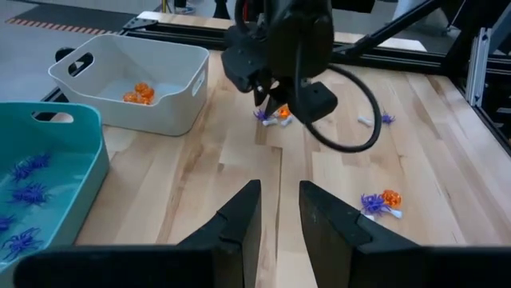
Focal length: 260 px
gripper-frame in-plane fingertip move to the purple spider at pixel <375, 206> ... 5.3 inches right and 4.9 inches down
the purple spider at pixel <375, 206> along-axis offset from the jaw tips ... 7.1 inches
